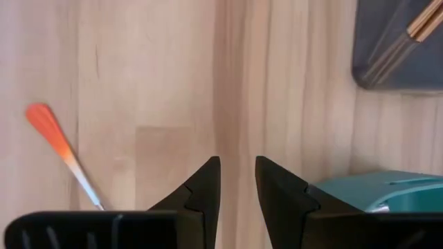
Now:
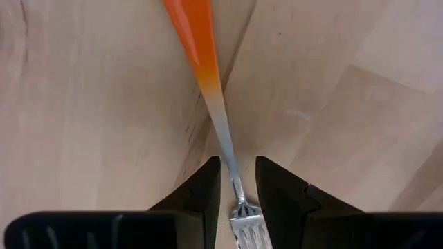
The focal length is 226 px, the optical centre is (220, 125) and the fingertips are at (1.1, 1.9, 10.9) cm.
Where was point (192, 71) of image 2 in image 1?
[54, 149]
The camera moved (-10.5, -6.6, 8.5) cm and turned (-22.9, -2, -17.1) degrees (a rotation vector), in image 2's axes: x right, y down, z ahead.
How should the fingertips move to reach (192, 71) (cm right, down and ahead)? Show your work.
Match in image 1: (54, 149)
Lens distortion: small
Without the rotation = (54, 149) rotated by (22.9, 2, 17.1) degrees = (67, 5)
Parallax in x = 67 - 192 = -125 px
Pixels from centre = 67 - 220 = -153 px
Depth = (focal length * move right - pixels from centre * move ahead) / parallax = (226 * (-10.5) - (-153) * 8.5) / (-125) = (-2373 - (-1300.5)) / (-125) = -1072.5 / (-125) = 8.6 cm
Right of the camera = (x - centre x) * depth / focal length = (192 - 220) * 8.6 / 226 = -1.1 cm
Down from the camera = (y - centre y) * depth / focal length = (71 - 125) * 8.6 / 226 = -2.1 cm
From the fingertips = (right, down, depth) - fingertips = (-1.1, -2.1, 8.6) - (1.1, 1.9, 10.9) = (-2.2, -4.0, -2.3) cm
Would the fingertips close on that exact spot? no
